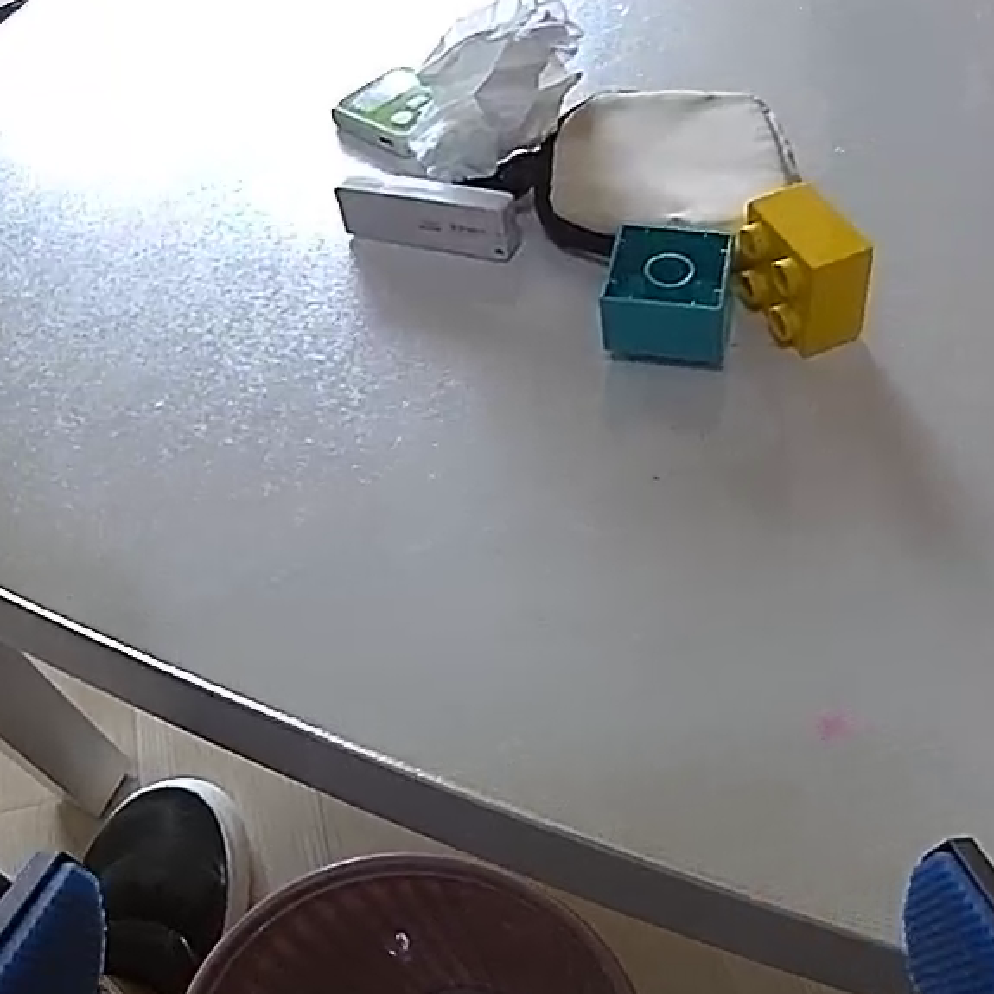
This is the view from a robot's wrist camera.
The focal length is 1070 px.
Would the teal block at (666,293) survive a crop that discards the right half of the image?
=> No
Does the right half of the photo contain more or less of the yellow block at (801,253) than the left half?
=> More
